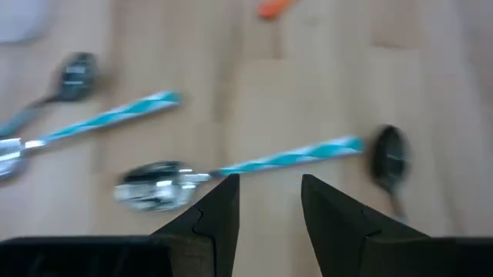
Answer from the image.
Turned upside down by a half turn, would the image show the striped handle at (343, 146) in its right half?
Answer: No
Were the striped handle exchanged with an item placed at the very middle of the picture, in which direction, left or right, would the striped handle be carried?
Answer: Left
